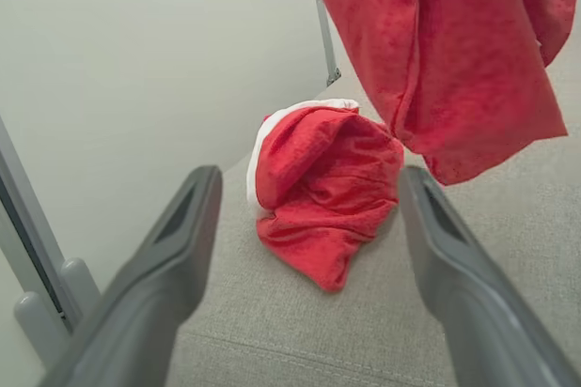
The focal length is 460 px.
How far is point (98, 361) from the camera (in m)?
0.06
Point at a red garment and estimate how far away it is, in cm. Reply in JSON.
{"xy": [326, 162], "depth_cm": 38.1}
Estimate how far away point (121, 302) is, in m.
0.07
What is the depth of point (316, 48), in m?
1.46
